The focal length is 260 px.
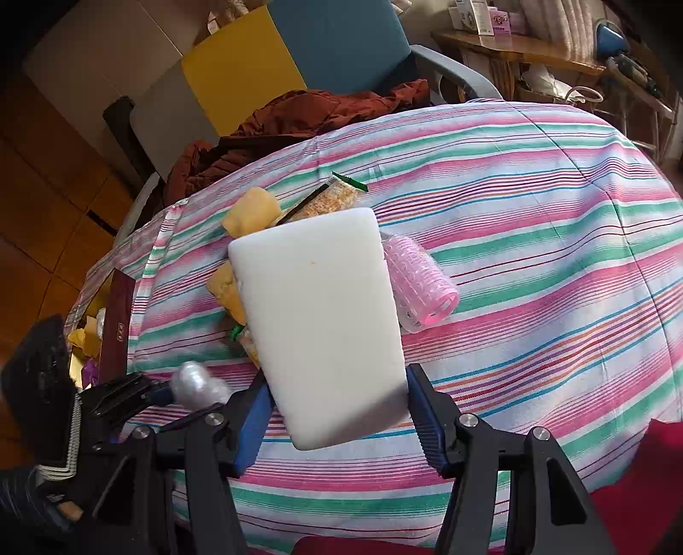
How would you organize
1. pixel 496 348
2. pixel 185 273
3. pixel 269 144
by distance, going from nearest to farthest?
pixel 496 348
pixel 185 273
pixel 269 144

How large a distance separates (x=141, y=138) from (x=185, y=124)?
0.260 metres

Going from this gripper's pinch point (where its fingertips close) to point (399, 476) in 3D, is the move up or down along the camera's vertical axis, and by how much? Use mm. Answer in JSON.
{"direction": "down", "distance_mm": 82}

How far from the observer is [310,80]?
64.1 cm

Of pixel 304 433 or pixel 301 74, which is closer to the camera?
pixel 304 433

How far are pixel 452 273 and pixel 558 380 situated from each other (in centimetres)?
12.0

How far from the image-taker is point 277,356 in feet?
0.318

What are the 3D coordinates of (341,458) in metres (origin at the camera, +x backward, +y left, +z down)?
(-0.163, -0.001, 0.113)

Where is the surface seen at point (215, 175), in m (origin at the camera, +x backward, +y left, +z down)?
(-0.498, 0.281, -0.280)

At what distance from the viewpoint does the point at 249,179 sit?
0.380 metres

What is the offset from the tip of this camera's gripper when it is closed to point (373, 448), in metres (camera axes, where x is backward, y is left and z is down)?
(-0.030, -0.022, 0.066)

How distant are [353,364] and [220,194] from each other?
0.418 metres

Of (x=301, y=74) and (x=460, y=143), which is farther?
(x=301, y=74)

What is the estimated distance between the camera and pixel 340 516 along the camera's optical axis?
140 millimetres

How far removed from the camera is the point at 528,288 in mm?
168

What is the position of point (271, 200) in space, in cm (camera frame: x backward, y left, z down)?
(-28.2, 7.9, -11.3)

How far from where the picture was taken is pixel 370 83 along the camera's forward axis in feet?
2.132

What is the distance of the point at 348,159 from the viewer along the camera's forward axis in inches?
12.28

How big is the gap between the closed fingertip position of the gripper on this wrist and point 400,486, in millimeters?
97

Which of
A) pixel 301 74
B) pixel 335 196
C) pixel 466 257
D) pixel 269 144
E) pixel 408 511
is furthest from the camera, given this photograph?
pixel 301 74

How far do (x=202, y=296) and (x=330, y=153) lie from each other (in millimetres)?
259

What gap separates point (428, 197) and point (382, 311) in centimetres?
19.3

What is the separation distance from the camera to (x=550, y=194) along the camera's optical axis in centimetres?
19.2

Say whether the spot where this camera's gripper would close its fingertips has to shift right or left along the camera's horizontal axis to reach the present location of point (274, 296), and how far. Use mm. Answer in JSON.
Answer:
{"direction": "left", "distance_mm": 25}

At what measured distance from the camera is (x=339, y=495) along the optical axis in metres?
0.149

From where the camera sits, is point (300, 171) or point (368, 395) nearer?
point (368, 395)

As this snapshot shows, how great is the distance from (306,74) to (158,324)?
0.851 meters
